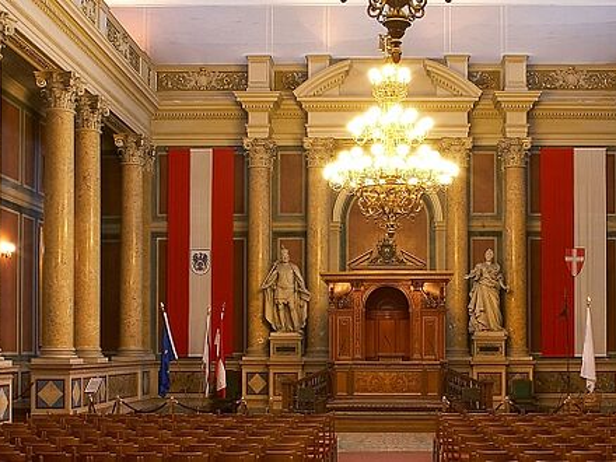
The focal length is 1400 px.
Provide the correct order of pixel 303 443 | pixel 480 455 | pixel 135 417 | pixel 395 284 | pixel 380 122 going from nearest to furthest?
pixel 480 455 → pixel 303 443 → pixel 135 417 → pixel 380 122 → pixel 395 284

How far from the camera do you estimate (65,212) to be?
23.9m

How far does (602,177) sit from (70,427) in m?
17.3

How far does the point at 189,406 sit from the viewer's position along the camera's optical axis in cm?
2922

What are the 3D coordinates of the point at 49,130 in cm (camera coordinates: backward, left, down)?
(-2376, 432, -168)

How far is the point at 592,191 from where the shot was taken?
30.3 m

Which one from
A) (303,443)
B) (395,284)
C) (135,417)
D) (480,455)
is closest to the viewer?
(480,455)

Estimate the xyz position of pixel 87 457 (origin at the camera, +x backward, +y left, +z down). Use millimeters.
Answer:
(-11149, 1735, 1783)

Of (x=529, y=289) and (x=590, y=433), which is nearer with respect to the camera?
(x=590, y=433)

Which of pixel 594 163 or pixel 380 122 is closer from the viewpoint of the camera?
pixel 380 122

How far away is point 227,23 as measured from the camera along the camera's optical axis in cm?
3179

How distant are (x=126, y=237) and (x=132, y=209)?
615 mm

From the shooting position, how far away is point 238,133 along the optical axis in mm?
31228

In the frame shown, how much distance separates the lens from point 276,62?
31303 millimetres

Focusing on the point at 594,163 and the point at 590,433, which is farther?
the point at 594,163

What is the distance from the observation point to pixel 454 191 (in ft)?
100

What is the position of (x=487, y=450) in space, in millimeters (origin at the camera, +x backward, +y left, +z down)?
(-11796, -1525, 1860)

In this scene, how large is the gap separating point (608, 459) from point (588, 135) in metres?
20.8

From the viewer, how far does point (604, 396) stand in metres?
30.0

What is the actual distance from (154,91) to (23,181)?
5.23 m

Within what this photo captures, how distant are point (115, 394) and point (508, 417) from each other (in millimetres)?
10815

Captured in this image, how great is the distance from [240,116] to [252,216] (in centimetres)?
228

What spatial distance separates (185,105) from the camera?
31.2 meters
